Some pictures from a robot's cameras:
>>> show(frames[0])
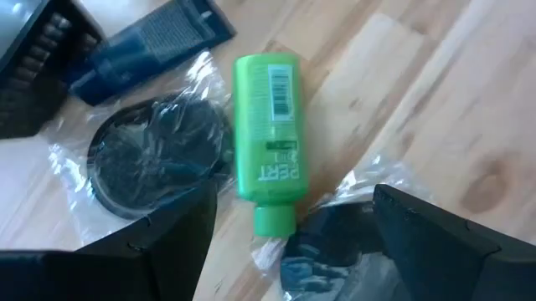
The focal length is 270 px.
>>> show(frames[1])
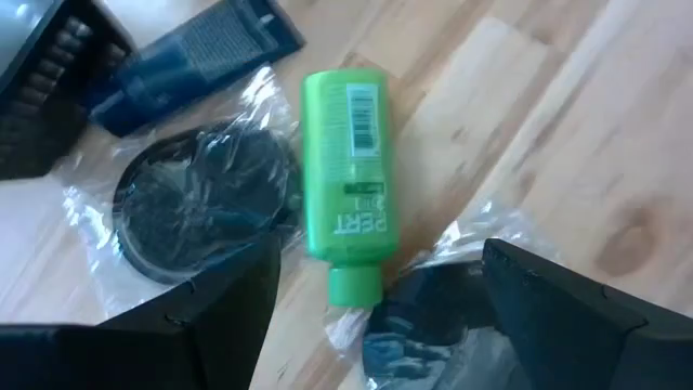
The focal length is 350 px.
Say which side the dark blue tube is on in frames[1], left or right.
Left
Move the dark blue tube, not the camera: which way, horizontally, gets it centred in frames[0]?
Right
